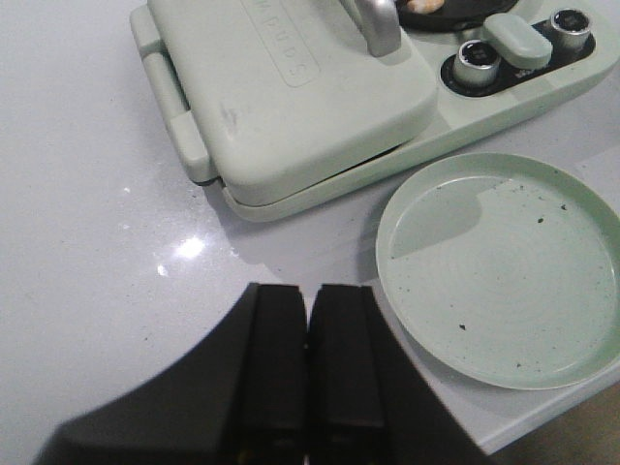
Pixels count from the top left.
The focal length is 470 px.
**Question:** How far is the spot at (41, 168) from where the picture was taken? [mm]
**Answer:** 443 mm

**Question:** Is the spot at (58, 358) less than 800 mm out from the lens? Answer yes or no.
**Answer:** yes

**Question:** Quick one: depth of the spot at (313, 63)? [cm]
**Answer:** 34.2 cm

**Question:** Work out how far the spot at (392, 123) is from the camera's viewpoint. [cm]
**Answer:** 32.3 cm

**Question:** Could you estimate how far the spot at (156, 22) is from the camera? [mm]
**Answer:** 395 mm

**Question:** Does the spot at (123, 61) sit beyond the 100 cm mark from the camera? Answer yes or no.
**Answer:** no

